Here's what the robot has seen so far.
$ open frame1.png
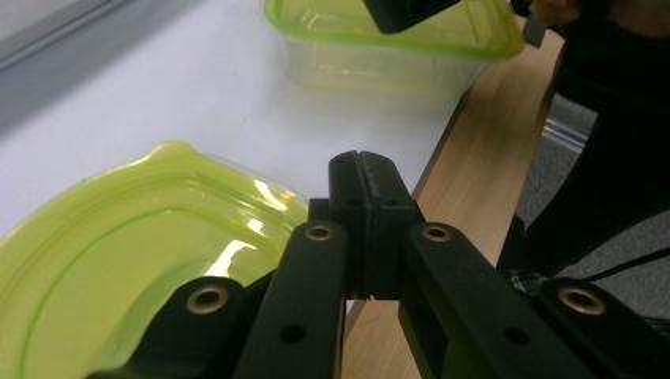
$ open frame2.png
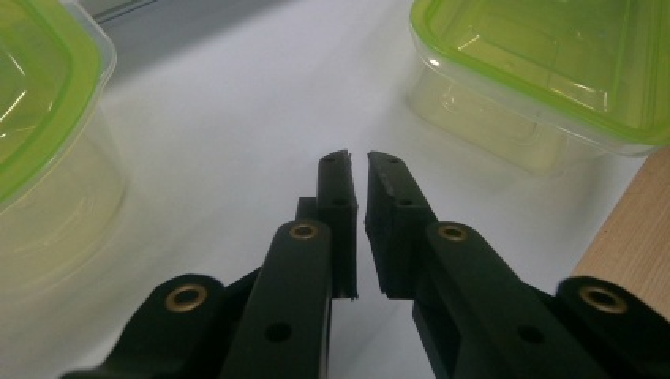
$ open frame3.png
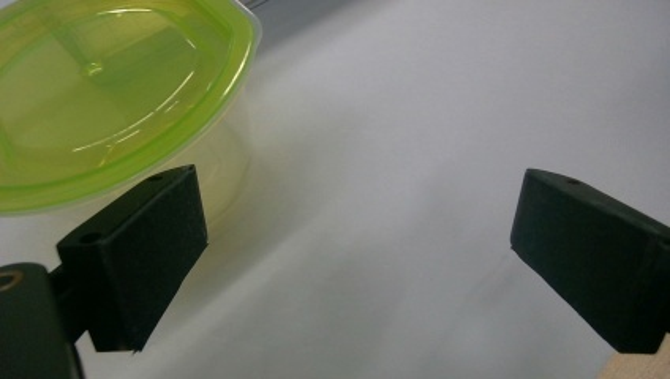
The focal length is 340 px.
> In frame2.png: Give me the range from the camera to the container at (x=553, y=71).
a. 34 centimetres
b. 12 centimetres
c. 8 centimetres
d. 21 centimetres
d
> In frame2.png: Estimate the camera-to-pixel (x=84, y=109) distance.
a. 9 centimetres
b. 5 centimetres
a
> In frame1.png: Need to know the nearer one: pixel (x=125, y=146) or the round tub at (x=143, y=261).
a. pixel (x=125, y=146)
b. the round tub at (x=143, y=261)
b
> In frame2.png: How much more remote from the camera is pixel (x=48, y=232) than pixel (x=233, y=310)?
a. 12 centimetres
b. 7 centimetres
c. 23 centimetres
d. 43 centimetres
b
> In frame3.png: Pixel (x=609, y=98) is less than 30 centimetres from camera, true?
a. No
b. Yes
b
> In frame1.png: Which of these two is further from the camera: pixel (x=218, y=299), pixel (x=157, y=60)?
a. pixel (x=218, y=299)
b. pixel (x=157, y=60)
b
